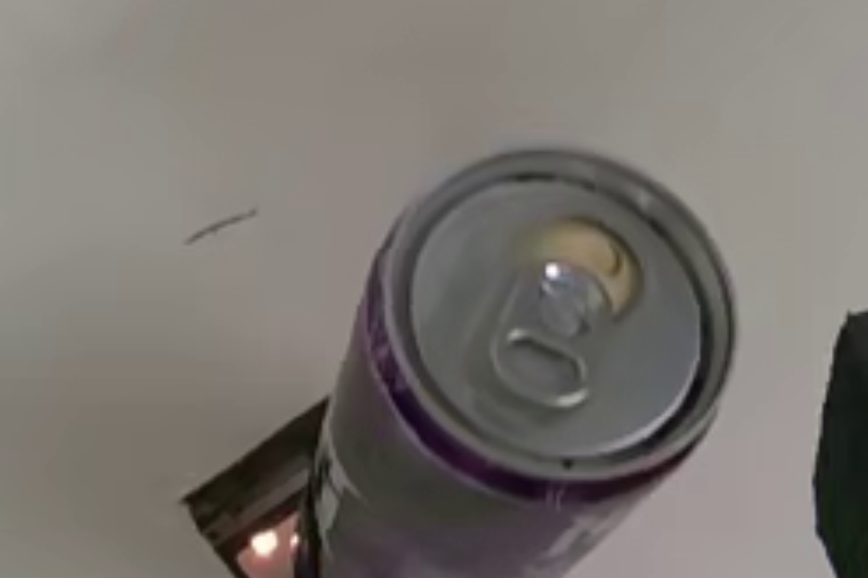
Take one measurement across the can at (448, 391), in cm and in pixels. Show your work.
Actual span ≈ 5.4 cm
Edges: (361, 299), (595, 546)
Span in pixels = √((595 - 361)² + (546 - 299)²) = 340 px
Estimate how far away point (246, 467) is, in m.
0.335
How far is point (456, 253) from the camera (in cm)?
20.4
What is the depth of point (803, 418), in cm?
36.5
